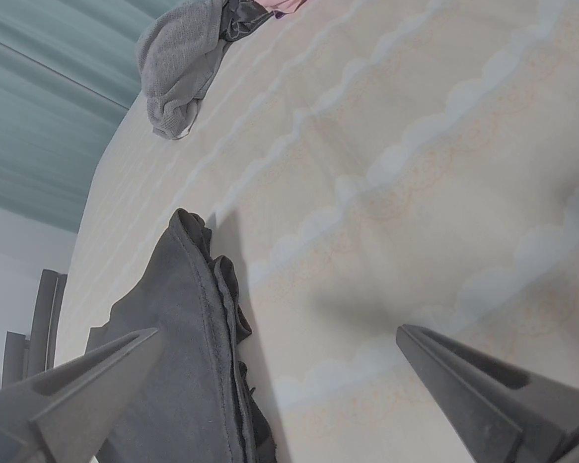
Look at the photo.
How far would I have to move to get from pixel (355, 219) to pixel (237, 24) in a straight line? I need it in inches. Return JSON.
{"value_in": 15.0}
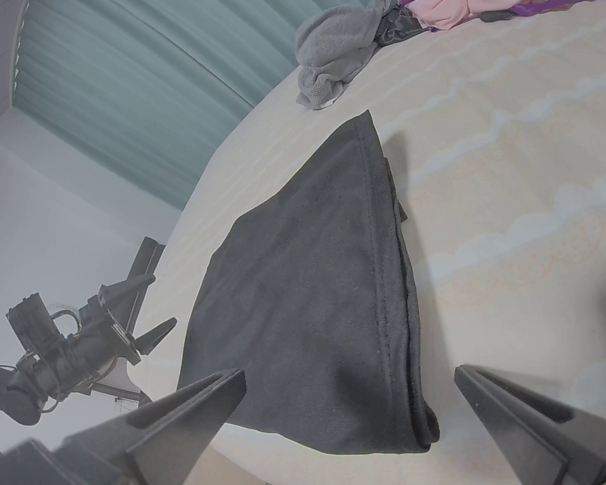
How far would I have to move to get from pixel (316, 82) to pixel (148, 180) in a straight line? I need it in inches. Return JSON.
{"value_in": 99.7}
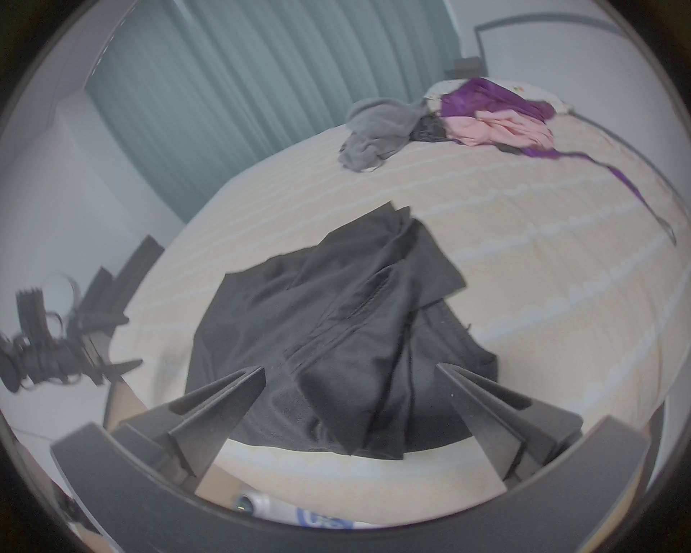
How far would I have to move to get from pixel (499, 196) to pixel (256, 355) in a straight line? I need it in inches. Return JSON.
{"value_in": 13.0}
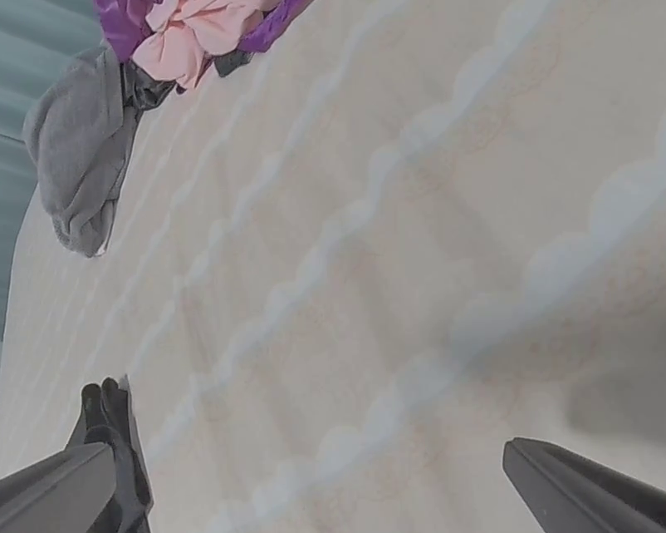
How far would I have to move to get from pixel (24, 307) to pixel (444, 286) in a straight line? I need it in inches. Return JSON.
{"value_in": 42.7}
